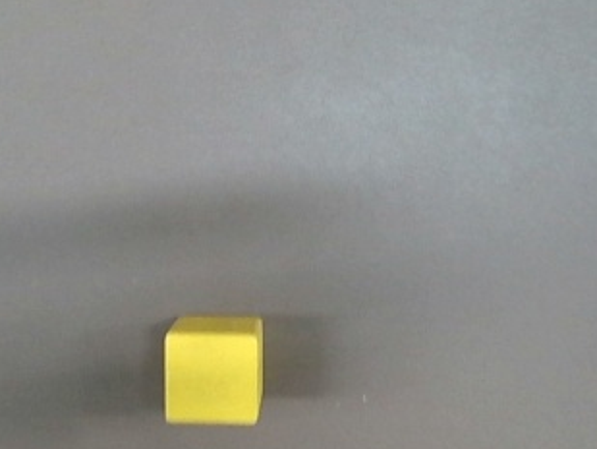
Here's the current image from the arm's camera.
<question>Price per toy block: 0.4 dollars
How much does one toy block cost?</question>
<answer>0.4 dollars</answer>
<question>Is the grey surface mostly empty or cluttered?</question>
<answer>mostly empty</answer>
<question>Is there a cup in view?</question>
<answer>No, I don't see a cup.</answer>
<question>How far does the spot at column 184, row 395 lie from the point of view of this shot in inches?</question>
<answer>15.5</answer>
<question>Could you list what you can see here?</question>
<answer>a yellow block on a grey surface</answer>
<question>Report the depth value at the block located at column 213, row 372. I need it in inches.</question>
<answer>15.5</answer>
